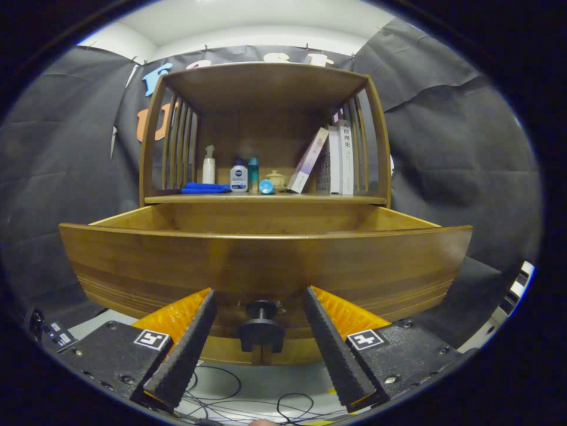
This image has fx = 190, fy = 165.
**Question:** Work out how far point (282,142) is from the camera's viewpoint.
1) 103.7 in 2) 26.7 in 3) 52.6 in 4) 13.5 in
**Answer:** 2) 26.7 in

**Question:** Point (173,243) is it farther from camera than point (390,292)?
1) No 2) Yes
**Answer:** 1) No

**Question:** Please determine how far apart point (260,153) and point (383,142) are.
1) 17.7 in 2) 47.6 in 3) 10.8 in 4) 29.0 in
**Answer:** 1) 17.7 in

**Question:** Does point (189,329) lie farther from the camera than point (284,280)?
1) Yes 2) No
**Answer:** 2) No

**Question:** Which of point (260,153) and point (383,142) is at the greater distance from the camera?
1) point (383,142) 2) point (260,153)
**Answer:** 2) point (260,153)

